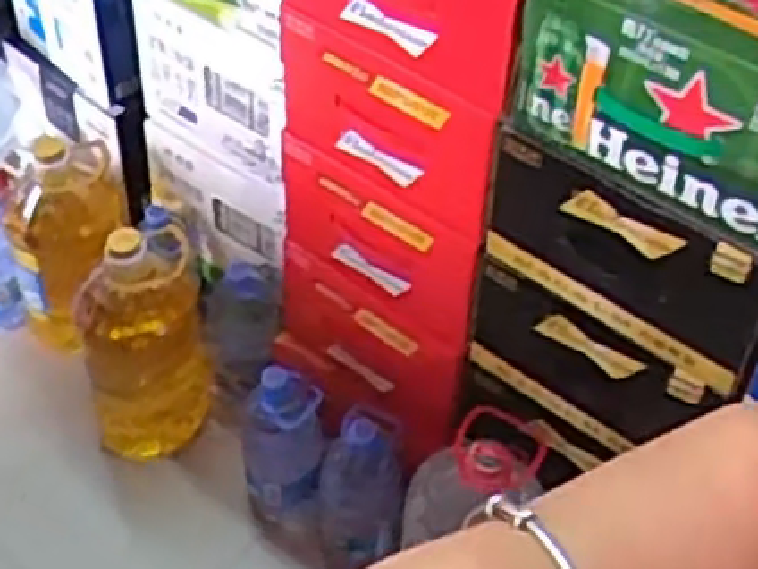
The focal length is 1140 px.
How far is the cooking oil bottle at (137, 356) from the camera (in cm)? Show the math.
Opposite edges: (128, 226), (162, 458)
Physical size ≈ 30.4 cm
Size in pixels = √((162 − 128)² + (458 − 226)²) = 234 px
Distance = focal length × physical size / size in pixels = 1140 × 30.4 / 234 = 148.1 cm
